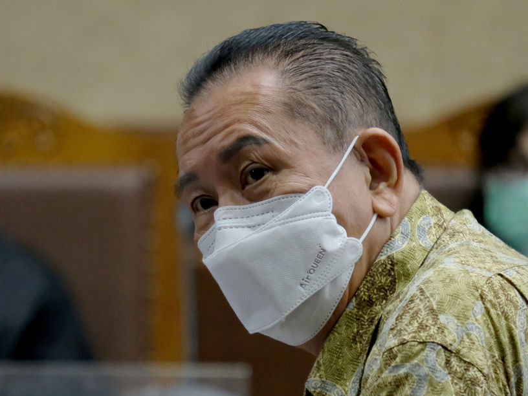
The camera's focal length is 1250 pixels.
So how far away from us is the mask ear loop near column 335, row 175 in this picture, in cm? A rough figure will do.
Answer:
roughly 98 cm
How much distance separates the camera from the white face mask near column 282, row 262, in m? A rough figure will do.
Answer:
roughly 0.99 m
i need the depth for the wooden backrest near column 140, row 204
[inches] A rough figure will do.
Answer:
roughly 77 in
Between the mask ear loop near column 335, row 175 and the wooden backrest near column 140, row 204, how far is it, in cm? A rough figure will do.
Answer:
roughly 99 cm
